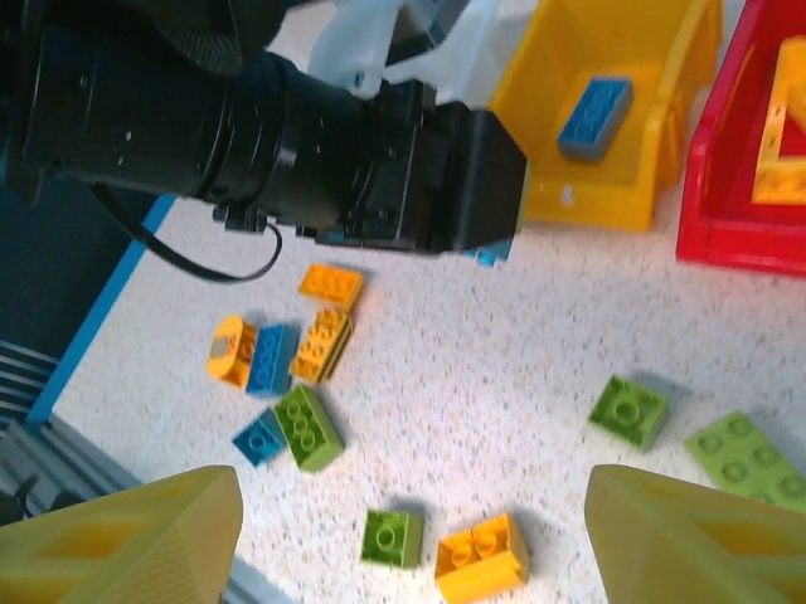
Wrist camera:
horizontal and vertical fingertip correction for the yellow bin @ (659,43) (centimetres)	18.9 to the right and 8.8 up
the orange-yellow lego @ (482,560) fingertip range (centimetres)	21.5
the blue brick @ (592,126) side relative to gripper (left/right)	right
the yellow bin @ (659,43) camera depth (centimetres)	36.9
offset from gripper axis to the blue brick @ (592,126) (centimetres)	13.6 to the right and 3.2 up
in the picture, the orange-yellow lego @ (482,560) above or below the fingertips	below
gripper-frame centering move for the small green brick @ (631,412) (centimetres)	12.3 to the right and 9.9 down
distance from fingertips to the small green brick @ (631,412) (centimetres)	21.7
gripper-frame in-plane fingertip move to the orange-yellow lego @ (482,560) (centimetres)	4.2 to the right and 17.7 down
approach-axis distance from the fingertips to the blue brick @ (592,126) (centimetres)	31.6
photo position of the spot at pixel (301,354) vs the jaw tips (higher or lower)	higher
